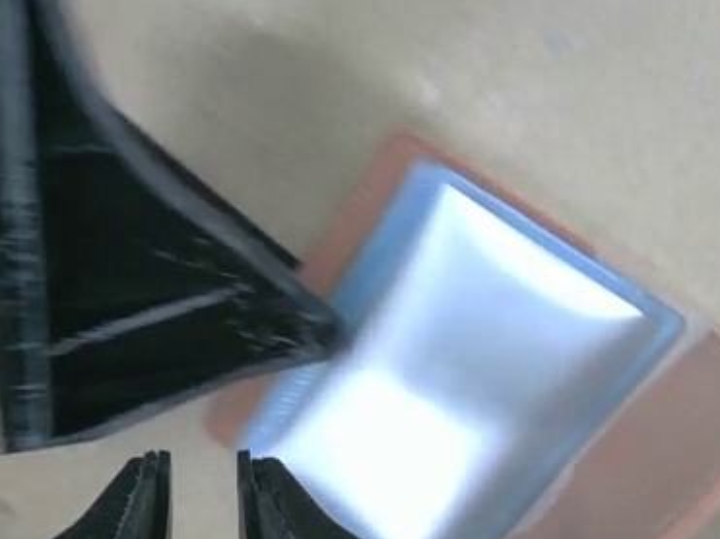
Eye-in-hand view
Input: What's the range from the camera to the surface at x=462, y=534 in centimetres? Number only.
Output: 22.7
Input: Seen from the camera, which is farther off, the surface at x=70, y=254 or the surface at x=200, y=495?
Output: surface at x=200, y=495
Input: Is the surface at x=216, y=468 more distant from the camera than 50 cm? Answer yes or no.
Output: No.
